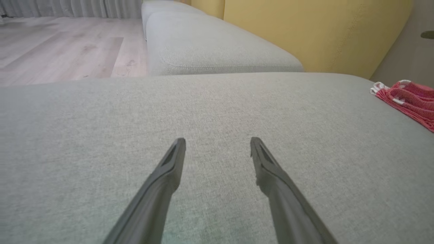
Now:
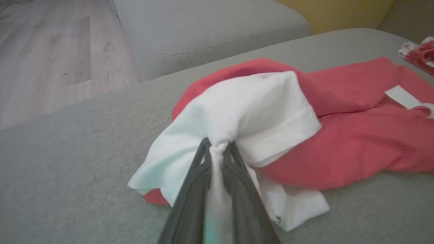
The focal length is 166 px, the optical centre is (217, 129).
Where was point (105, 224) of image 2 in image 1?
[66, 145]
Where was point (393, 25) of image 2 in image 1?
[383, 80]
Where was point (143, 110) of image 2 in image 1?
[133, 87]
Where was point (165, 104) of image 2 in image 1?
[152, 87]
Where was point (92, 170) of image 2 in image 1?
[73, 113]
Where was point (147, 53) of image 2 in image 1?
[157, 63]
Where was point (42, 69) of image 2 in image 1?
[68, 68]
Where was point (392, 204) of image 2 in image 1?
[321, 184]
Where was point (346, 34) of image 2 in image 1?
[329, 74]
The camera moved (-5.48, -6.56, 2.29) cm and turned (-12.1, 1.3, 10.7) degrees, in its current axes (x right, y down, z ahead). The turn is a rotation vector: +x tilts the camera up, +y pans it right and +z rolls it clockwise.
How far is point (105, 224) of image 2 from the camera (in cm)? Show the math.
In image 1: (66, 145)
Lens distortion: too large to triangulate
Estimated depth ≈ 12.7 cm
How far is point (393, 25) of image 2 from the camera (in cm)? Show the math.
In image 1: (383, 80)
Lens distortion: too large to triangulate
Estimated depth ≈ 58.5 cm
